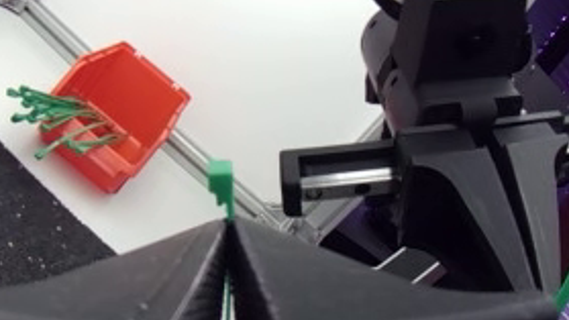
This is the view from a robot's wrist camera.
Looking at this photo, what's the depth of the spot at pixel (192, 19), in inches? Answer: About 30.7 inches from the camera.
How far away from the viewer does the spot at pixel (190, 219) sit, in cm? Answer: The spot at pixel (190, 219) sits about 69.4 centimeters away.
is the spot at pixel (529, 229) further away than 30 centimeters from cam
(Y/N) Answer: N.
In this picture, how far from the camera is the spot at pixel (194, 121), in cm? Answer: That's 83.3 centimeters.
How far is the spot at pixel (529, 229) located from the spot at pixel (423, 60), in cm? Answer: They're about 7.7 centimeters apart.
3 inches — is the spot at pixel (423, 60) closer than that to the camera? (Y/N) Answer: N.
